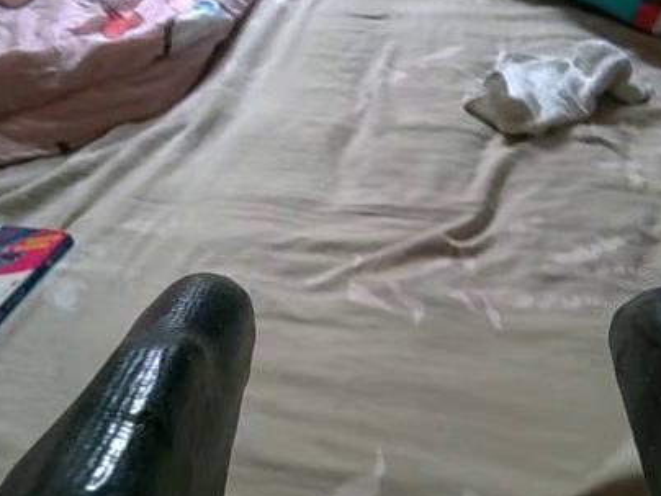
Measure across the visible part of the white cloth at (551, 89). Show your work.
Actual span ≈ 18.5 cm
Edges: (463, 102), (634, 77)
Span in pixels = √((634 − 463)² + (102 − 77)²) = 173 px
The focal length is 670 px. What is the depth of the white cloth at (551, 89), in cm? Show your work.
Depth = focal length × actual span ÷ span in pixels = 670 × 18.5 ÷ 173 = 71.6 cm
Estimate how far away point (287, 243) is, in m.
0.573
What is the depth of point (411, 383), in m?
0.446
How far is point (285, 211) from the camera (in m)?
0.607
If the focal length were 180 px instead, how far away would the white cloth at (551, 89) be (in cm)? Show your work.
Depth = focal length × actual span ÷ span in pixels = 180 × 18.5 ÷ 173 = 19.2 cm
